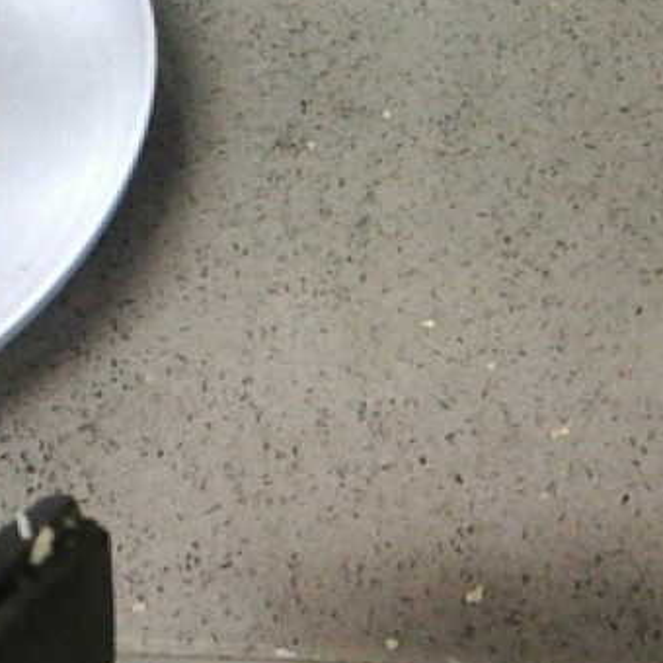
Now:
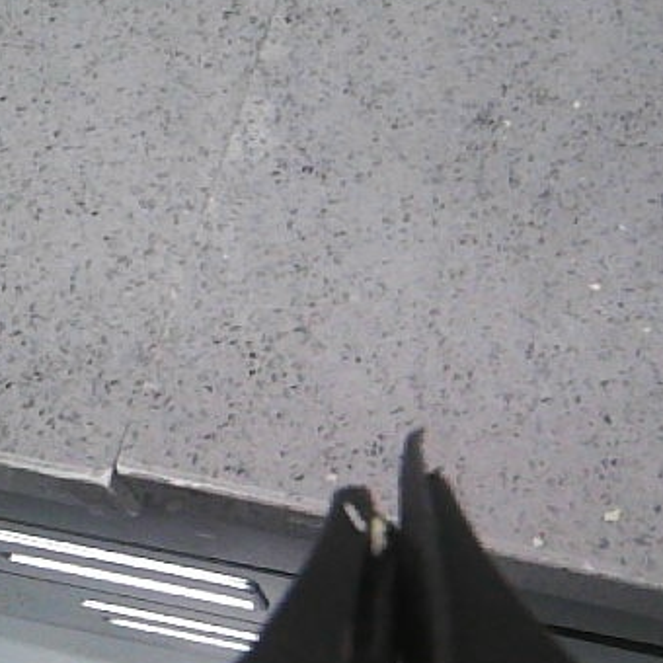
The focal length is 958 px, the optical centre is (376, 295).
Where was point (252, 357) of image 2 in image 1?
[29, 472]
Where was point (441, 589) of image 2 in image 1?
on the gripper
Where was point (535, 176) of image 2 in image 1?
[348, 203]
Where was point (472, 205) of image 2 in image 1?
[280, 247]
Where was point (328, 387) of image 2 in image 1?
[127, 493]
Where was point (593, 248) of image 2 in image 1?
[423, 278]
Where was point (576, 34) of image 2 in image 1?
[378, 32]
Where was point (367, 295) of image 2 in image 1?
[165, 372]
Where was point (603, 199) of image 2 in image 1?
[427, 219]
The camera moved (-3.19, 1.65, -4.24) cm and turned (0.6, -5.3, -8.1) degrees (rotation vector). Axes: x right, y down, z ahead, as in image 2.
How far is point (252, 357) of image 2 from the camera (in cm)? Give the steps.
Same point in image 1: (29, 472)
Lens distortion: small
With the camera's turn undone = (29, 472) rotated by (-0.6, 5.3, 8.1) degrees = (104, 434)
Shift in x = 104 - 252 = -148 px
Pixels from centre = 104 - 376 = -272 px
Depth = (focal length · move right - pixels from centre · move ahead) / shift = (958 · (-3.19) - (-272) · (-4.24)) / (-148) = (-3056.02 - 1153.28) / (-148) = -4209.3 / (-148) = 28.4 cm
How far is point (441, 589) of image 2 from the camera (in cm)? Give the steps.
Same point in image 1: it moves with the camera, so can't triangulate
Depth by eye ≈ 8.7 cm
